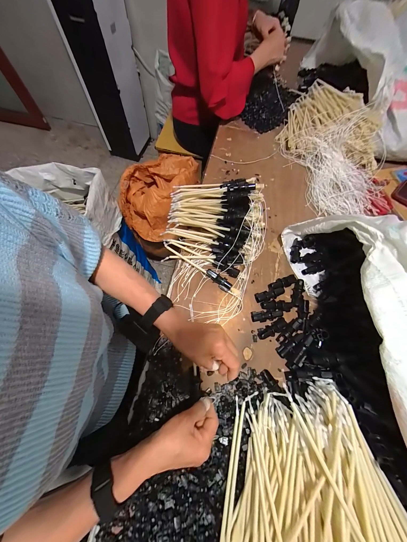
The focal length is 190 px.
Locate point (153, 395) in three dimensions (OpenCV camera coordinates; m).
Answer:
(-0.091, 0.227, 0.350)

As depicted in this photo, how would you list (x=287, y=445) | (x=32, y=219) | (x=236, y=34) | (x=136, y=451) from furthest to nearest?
1. (x=236, y=34)
2. (x=287, y=445)
3. (x=136, y=451)
4. (x=32, y=219)

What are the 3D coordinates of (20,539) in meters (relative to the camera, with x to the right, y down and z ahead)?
(-0.196, 0.288, 0.206)

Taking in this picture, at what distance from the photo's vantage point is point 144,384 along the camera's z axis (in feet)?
1.170

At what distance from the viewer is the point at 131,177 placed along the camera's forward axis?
805 mm

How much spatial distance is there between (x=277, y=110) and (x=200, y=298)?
2.500 feet

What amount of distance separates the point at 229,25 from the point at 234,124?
9.64 inches

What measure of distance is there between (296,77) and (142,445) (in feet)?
4.348

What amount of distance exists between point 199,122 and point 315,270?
0.696 metres

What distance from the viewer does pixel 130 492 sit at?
236 millimetres

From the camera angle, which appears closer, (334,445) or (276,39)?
(334,445)

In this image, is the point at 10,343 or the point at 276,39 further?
the point at 276,39

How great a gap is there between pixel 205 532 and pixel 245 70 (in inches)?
41.89

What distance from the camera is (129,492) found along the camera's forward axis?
0.236 metres

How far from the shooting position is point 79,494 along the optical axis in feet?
0.761

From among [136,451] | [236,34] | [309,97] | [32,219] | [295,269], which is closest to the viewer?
[32,219]

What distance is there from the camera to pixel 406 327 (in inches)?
10.12

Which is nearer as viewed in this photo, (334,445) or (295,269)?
(334,445)

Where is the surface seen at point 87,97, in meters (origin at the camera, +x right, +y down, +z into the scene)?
(-0.719, -1.076, 1.196)

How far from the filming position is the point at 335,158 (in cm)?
59.4

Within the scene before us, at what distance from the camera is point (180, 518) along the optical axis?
28.7 cm

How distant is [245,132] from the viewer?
2.258 feet

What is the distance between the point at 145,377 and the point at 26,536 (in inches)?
7.70
